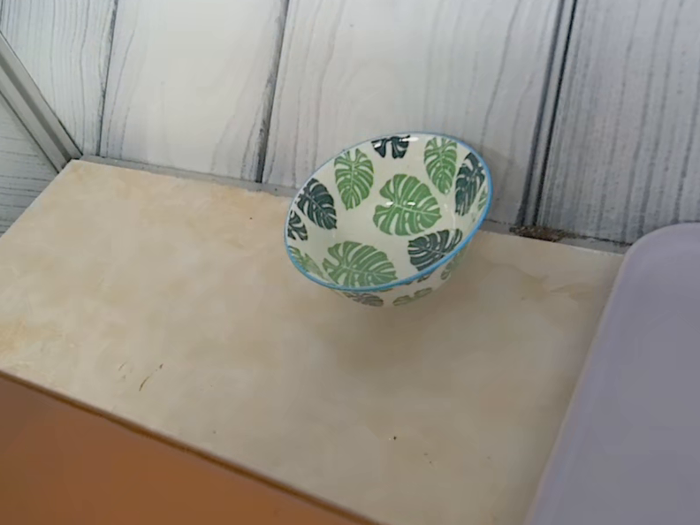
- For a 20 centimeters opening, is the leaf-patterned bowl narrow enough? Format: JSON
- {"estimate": true}
